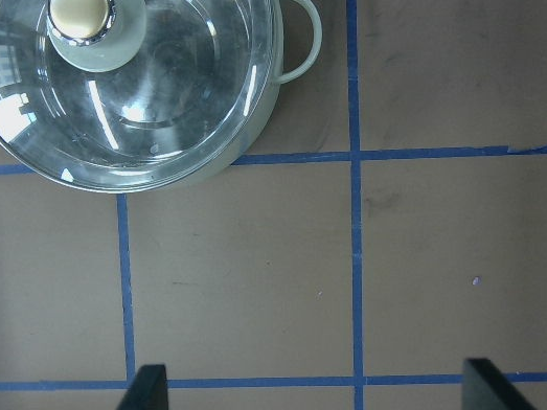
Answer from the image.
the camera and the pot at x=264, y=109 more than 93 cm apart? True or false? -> false
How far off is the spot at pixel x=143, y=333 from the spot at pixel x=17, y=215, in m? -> 0.182 m
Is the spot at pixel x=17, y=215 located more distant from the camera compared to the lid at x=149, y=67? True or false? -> true
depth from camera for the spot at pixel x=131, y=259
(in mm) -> 514 mm
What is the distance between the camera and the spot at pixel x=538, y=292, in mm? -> 495 mm
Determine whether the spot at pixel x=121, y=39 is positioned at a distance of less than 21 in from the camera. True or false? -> true
